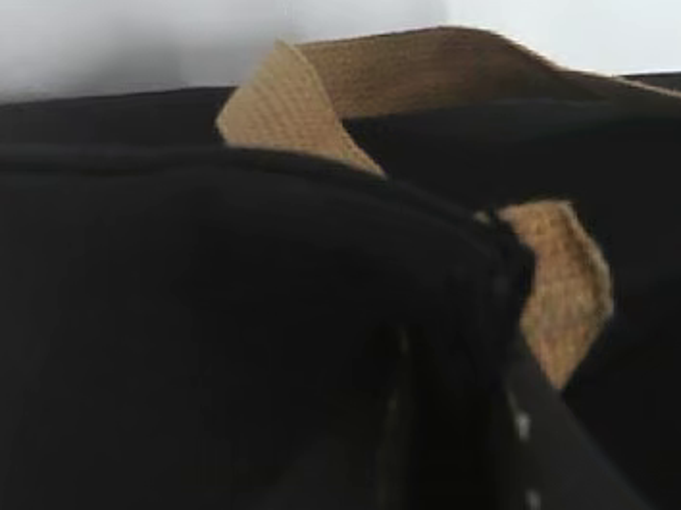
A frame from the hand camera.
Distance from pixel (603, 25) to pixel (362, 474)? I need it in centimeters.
~32.0 centimeters

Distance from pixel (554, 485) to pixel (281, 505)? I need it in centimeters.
~2.3 centimeters

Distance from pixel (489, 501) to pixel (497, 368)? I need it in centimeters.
~1.6 centimeters

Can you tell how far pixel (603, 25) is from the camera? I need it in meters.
~0.367 meters

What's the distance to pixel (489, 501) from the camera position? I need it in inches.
~3.4 inches

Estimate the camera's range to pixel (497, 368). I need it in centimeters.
~9.8 centimeters

